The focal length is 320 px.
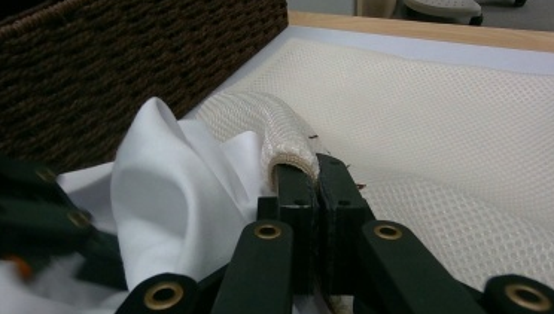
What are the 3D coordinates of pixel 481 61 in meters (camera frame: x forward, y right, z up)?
(0.300, 0.192, 0.089)

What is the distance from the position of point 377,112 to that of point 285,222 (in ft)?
0.695

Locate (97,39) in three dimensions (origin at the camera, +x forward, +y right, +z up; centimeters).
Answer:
(22.2, -12.3, 8.1)

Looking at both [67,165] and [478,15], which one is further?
[478,15]

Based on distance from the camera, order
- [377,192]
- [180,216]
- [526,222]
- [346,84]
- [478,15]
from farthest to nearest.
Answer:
[478,15] > [346,84] > [377,192] > [526,222] > [180,216]

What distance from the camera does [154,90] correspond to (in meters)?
0.271

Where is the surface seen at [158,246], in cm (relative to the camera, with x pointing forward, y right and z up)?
(9.6, -3.5, -2.7)

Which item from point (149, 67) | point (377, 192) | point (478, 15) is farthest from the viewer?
point (478, 15)

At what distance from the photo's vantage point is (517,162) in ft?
0.683

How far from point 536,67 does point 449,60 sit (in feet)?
0.231

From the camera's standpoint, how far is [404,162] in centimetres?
22.5

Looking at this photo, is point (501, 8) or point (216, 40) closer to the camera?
point (216, 40)

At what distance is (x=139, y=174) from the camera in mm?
97

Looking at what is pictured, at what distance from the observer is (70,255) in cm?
9.4

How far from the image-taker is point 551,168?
200 mm

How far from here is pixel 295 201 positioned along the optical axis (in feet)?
0.271

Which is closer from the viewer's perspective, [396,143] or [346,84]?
[396,143]

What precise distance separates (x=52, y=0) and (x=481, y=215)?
1.673 ft

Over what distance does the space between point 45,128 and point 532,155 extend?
0.320 meters

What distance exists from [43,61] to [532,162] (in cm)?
31.5

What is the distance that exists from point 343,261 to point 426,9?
1788mm

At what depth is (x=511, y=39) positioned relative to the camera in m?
0.333

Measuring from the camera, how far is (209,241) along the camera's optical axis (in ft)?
0.303
